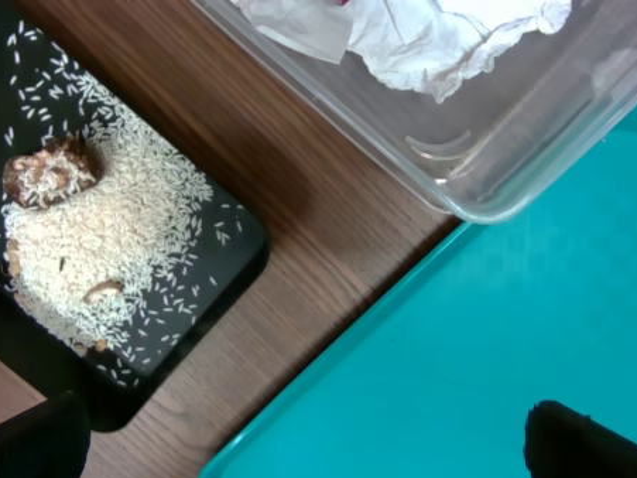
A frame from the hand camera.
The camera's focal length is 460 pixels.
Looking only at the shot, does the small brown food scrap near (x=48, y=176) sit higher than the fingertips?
yes
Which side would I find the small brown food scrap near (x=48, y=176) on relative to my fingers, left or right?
left
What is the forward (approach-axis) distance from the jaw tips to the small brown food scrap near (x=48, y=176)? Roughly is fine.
roughly 21 cm
